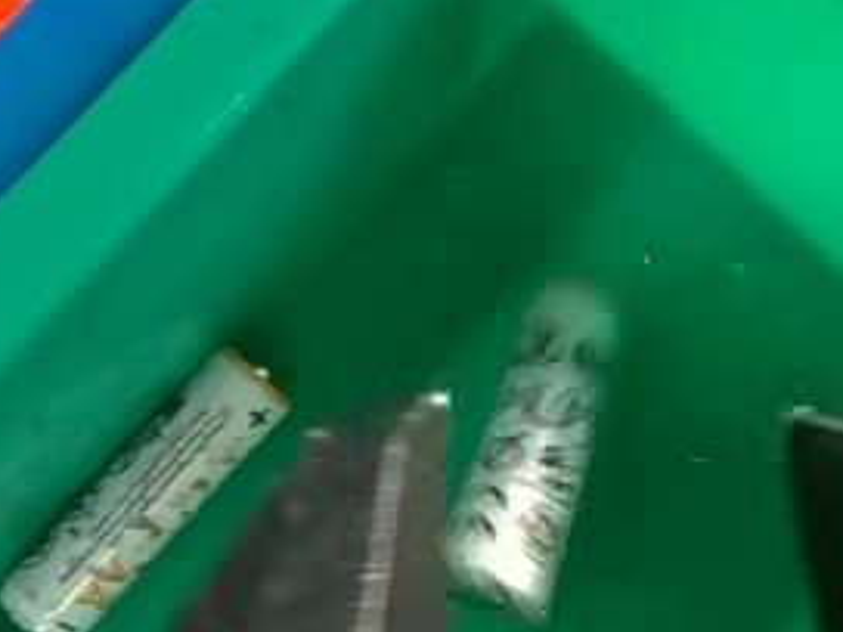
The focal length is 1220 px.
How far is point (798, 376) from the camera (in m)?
0.207
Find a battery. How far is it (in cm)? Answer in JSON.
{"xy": [162, 475], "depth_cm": 17.8}
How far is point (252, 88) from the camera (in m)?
0.112
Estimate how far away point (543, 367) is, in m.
0.198
